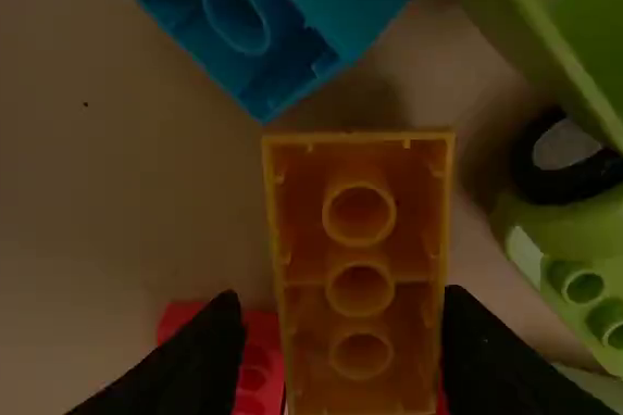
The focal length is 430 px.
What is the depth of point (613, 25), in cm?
6.5
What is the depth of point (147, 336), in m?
0.11
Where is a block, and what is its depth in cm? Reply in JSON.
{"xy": [359, 200], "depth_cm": 8.2}
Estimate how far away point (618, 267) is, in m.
0.08
